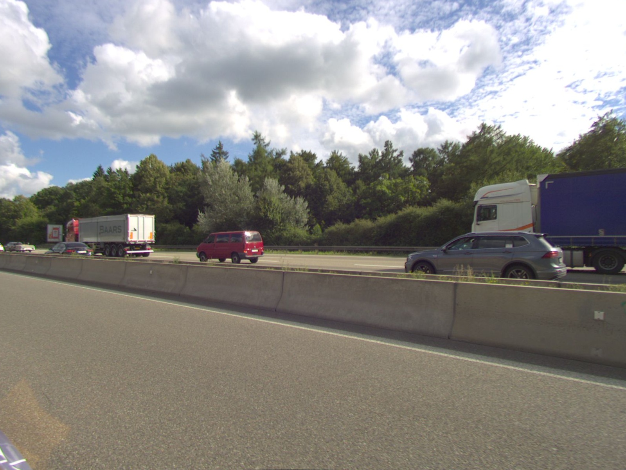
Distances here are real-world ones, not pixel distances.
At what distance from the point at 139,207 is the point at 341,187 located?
38.6 metres

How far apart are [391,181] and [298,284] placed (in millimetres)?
54777

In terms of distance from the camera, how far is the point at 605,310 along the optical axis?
15.6 ft

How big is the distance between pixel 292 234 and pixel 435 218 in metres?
17.7

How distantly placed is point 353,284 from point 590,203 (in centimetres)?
1391

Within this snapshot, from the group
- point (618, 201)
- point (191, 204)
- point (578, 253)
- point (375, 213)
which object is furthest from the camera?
point (191, 204)

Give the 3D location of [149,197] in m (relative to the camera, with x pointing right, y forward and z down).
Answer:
(-30.69, 71.86, -6.86)

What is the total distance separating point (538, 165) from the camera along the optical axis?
5283 centimetres

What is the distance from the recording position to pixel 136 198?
7348 centimetres

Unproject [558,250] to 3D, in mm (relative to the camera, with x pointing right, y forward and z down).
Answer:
(6508, 10716, 411)

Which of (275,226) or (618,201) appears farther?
(275,226)

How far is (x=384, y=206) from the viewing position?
60.7 metres

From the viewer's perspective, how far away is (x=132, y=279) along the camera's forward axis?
470 inches

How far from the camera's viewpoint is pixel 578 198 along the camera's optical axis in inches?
642

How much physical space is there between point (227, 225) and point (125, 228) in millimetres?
20574

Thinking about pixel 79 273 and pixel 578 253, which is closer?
pixel 578 253

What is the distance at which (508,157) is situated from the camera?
5283cm

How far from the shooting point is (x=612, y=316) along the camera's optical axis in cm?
477

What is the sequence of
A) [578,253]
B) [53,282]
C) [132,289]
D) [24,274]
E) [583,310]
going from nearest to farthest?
[583,310] < [578,253] < [132,289] < [53,282] < [24,274]

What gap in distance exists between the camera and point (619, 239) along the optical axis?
15.5 meters

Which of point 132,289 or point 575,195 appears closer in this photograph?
point 132,289

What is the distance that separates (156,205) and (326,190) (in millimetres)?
31454

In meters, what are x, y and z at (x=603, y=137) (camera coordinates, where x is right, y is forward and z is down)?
(30.47, 42.48, -9.95)
